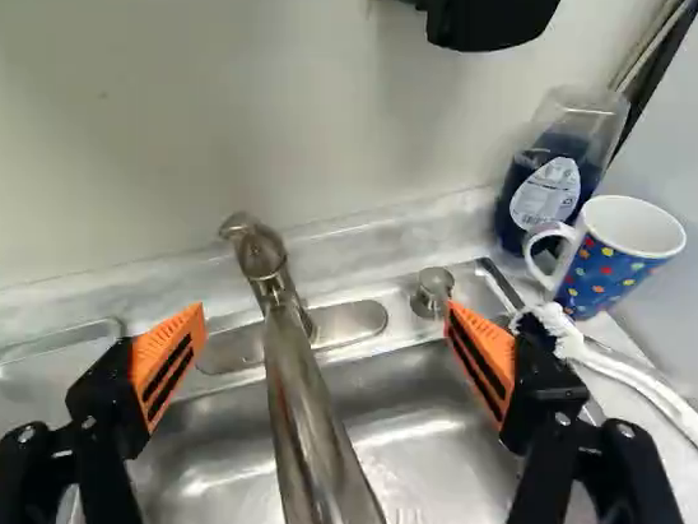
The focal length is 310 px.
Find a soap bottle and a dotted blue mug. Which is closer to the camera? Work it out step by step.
Soap bottle: pixel (552, 182), depth ~ 34.1 cm
Dotted blue mug: pixel (617, 264), depth ~ 30.0 cm
Comparison: 30.0 < 34.1
Closer to the camera: dotted blue mug
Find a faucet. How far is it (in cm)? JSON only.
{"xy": [293, 394], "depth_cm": 17.3}
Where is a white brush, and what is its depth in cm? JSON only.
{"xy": [637, 379], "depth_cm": 31.6}
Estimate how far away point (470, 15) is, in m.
0.193
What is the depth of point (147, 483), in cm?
39.3
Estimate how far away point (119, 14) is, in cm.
23.4
